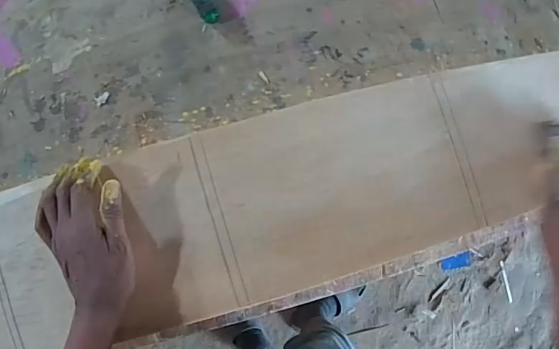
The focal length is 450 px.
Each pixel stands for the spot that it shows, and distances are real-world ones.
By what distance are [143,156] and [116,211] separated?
0.086m

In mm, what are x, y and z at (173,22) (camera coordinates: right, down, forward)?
(-150, -218, 596)

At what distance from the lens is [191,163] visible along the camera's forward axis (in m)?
0.487

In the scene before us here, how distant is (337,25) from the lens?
606 mm

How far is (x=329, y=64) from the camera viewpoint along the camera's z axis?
597mm

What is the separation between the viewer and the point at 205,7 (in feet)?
1.888

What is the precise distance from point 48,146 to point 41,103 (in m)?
0.067

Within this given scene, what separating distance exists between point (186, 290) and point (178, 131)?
0.215 metres

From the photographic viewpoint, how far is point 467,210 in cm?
48.5

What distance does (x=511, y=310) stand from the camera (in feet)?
4.567

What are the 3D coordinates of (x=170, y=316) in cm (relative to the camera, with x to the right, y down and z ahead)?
(-12.2, 15.5, 46.5)

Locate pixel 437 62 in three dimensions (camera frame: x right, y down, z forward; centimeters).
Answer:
(22.7, -16.6, 60.4)

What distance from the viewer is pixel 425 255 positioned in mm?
565

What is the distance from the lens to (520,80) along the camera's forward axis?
51.7cm

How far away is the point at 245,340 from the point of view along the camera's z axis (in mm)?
1309

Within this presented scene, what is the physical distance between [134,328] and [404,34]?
21.02 inches
